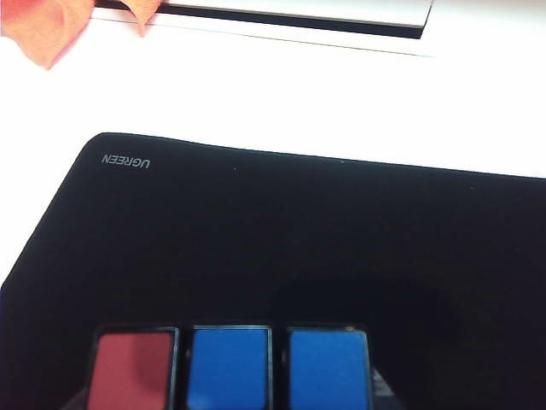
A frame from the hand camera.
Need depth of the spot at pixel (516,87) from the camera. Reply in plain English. Depth: 23.1 cm.
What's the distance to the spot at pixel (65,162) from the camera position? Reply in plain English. 27.6 cm or so.
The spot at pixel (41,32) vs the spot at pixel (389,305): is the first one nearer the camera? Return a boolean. false
